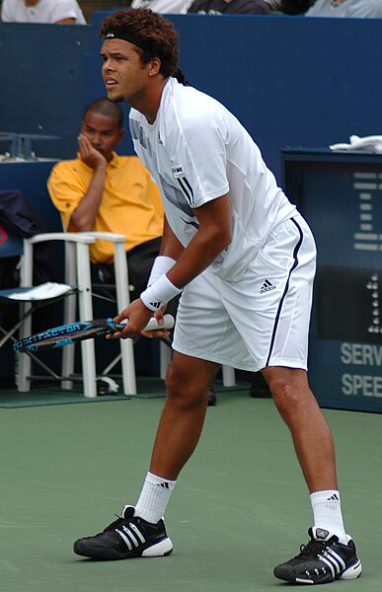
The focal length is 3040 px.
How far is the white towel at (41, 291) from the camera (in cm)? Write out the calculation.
Opposite edges: (7, 299), (71, 286)
Physical span ≈ 37.3 cm
Span in pixels = sqrt((71 - 7)^2 + (299 - 286)^2) = 65 px
Depth = focal length * physical span / span in pixels = 3040 * 37.3 / 65 = 1744.5 cm
